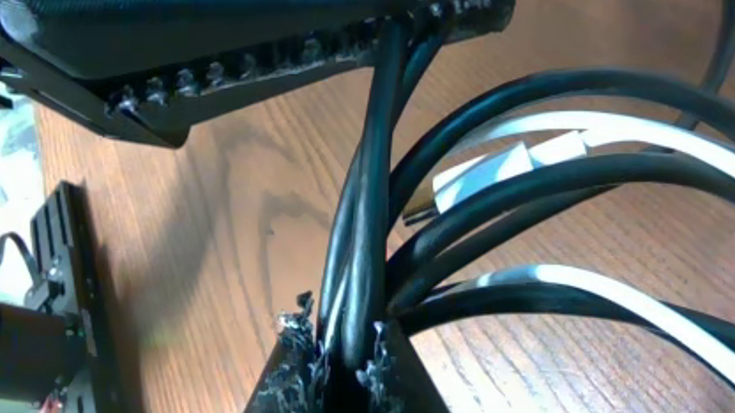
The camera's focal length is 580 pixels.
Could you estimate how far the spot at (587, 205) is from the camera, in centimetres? 25.6 centimetres.
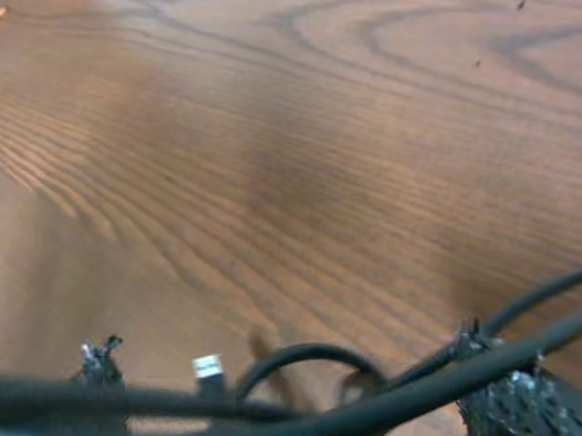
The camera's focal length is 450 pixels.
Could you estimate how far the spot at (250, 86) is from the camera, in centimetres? 38.7 centimetres.
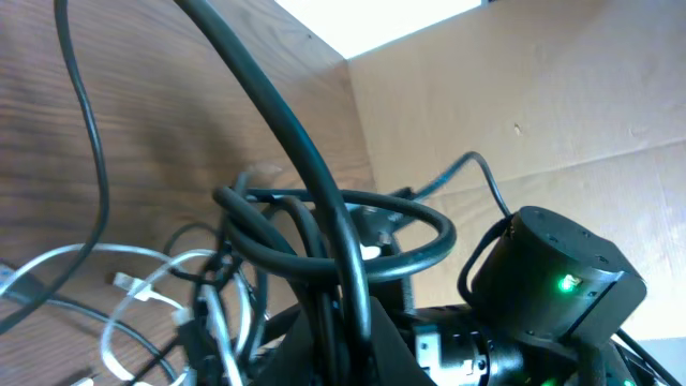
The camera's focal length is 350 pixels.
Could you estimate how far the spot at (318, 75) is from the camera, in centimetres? 73.4 centimetres.
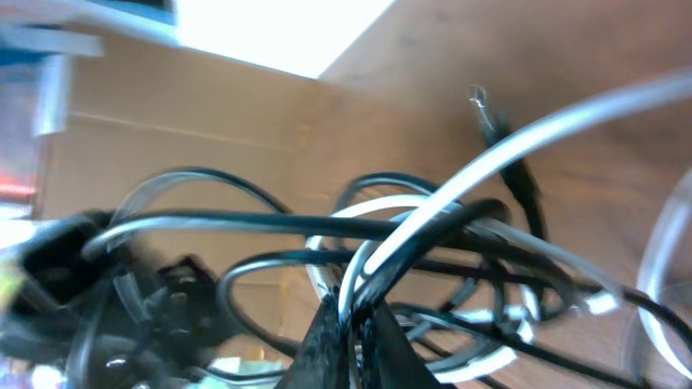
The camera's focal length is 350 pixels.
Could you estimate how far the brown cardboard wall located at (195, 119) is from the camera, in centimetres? 89.4 centimetres.
